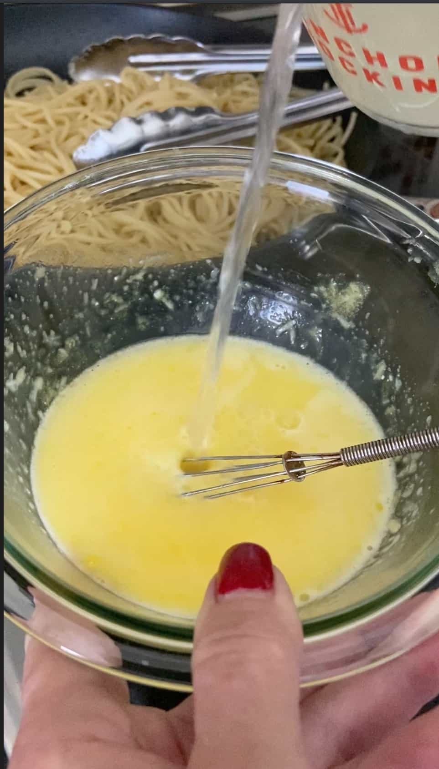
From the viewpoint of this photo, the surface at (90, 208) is 41.9 cm away.
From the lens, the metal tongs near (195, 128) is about 52.4 cm away.
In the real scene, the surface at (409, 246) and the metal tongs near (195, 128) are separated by 16.4 cm, point to point.
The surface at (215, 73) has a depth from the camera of 59.2 cm.
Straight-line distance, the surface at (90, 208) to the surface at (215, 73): 20.7 cm.
